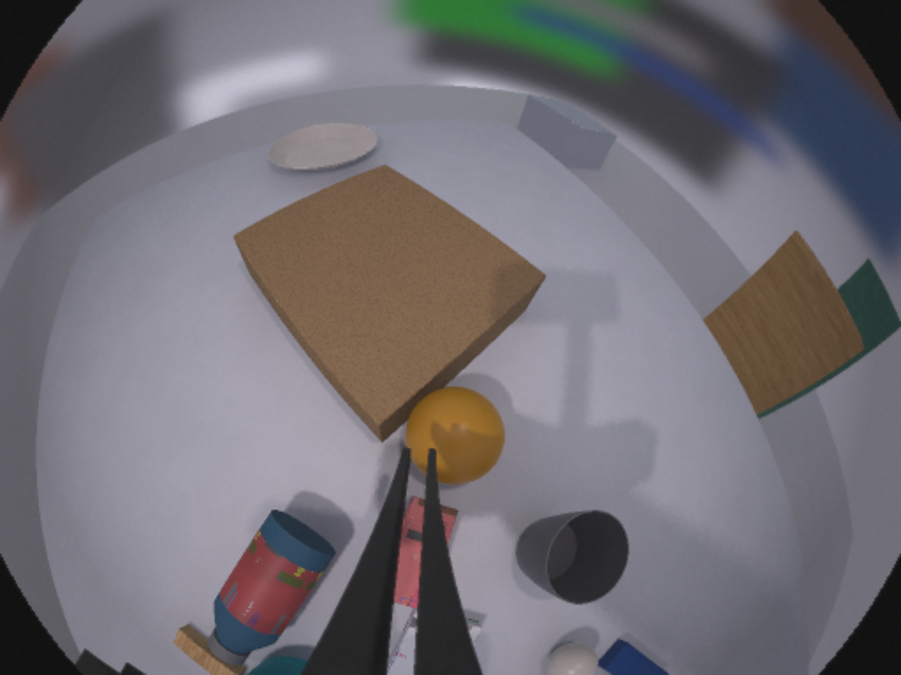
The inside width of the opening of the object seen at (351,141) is 178 mm.
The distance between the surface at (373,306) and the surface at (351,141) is 406 mm.
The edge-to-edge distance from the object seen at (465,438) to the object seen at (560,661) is 163 mm.
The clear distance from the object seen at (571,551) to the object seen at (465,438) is 55 mm.
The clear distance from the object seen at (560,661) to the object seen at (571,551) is 57 mm.
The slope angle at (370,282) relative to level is 0°.
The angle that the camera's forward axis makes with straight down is 32°.
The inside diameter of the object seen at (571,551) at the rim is 62 mm.
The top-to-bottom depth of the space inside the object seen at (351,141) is 19 mm.
